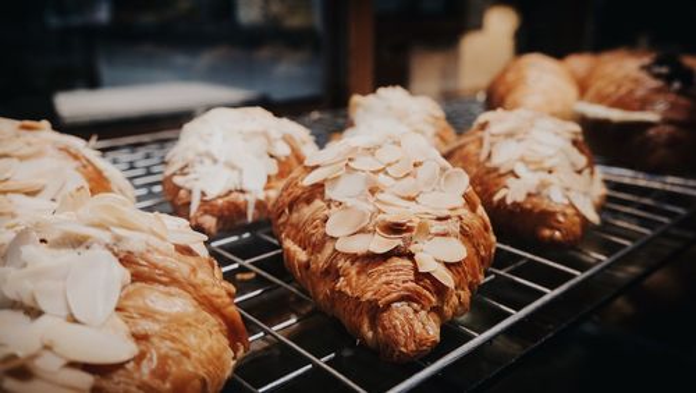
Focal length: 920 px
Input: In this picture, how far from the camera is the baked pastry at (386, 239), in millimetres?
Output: 309
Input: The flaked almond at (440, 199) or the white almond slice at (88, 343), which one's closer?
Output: white almond slice
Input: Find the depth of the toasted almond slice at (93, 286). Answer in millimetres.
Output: 264
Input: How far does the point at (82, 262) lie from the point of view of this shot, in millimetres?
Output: 270
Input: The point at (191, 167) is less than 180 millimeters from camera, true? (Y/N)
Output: N
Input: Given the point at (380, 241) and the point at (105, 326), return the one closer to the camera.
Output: point at (105, 326)
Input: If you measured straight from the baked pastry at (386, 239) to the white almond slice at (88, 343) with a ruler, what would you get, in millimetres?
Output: 104
